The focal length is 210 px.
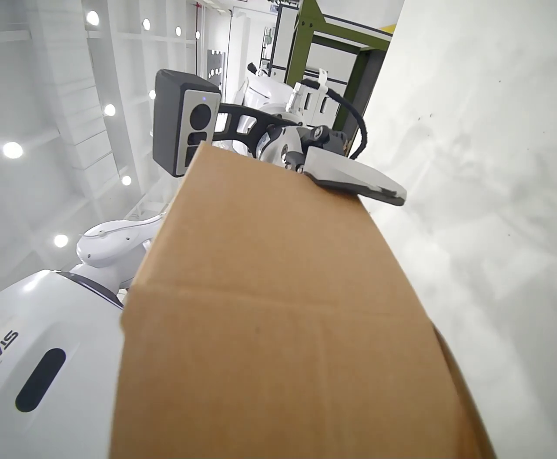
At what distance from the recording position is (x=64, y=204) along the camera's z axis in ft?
10.684

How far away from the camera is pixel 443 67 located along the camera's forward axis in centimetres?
25.6

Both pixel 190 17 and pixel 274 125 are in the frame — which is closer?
pixel 274 125

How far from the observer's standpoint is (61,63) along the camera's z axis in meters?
2.597

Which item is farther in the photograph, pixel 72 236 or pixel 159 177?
pixel 159 177

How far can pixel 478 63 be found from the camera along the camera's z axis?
206 millimetres

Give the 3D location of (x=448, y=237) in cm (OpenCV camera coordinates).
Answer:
(20.3, 2.5, 23.0)

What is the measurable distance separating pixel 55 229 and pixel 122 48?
3230 millimetres

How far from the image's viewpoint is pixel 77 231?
3.476 metres

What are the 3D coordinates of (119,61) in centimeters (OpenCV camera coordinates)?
(-264.5, -262.4, 328.3)

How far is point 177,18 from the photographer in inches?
163.67

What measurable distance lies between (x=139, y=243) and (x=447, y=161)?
538mm

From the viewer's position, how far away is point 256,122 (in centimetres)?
19.9

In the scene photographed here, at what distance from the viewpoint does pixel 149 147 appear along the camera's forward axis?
4321 mm

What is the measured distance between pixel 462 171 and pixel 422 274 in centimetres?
13.4

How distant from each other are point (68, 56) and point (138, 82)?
3.849ft

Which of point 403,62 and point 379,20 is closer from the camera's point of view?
point 403,62

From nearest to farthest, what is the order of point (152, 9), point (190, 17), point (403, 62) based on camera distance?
1. point (403, 62)
2. point (152, 9)
3. point (190, 17)

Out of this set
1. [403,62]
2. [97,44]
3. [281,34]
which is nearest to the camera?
[403,62]

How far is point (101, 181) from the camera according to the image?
361.9cm

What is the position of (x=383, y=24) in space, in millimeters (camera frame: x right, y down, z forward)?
(745, -1307, 1309)

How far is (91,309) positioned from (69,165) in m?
4.432

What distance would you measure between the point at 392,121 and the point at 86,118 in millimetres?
4508
